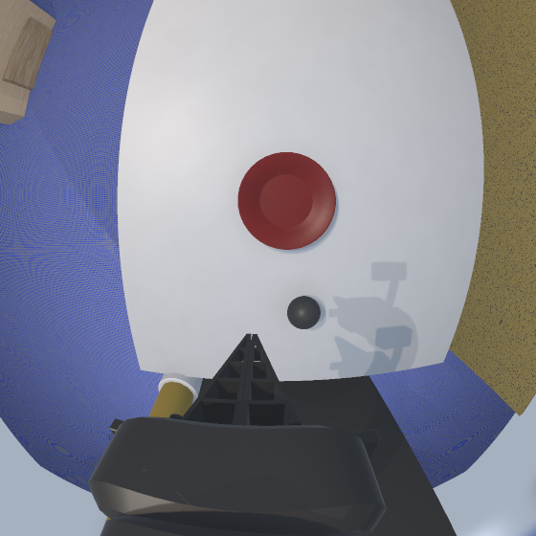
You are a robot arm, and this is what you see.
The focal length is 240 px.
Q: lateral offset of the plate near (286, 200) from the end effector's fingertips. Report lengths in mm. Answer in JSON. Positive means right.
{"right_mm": 41}
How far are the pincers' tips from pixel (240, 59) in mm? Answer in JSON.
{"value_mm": 425}
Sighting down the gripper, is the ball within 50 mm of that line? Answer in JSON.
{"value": false}
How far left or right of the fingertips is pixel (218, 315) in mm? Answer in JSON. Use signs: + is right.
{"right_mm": -76}
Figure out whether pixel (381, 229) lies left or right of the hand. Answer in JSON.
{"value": "right"}
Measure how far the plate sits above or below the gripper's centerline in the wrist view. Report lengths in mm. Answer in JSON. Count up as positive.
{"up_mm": 89}
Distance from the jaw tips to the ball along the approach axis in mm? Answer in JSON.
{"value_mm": 205}
